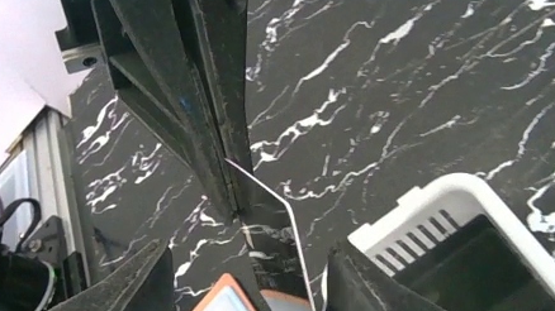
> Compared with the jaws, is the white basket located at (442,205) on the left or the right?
right
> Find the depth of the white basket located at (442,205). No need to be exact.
approximately 30 centimetres
